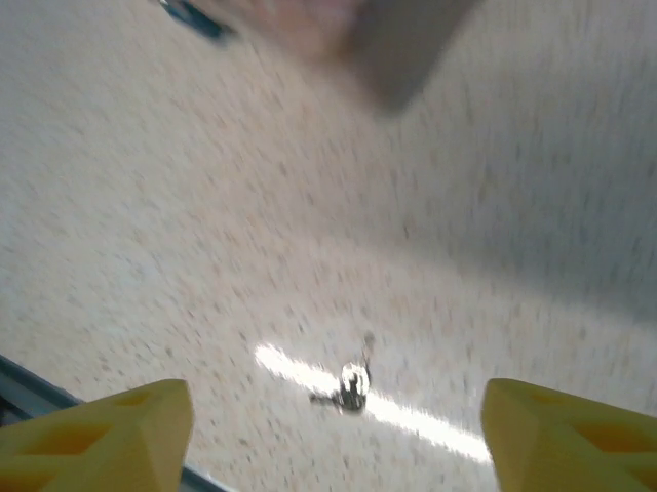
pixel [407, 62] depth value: 7.5 inches
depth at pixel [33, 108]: 12.2 inches
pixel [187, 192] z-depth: 9.7 inches
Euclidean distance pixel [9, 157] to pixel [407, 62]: 12.8 inches
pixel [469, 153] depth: 7.1 inches
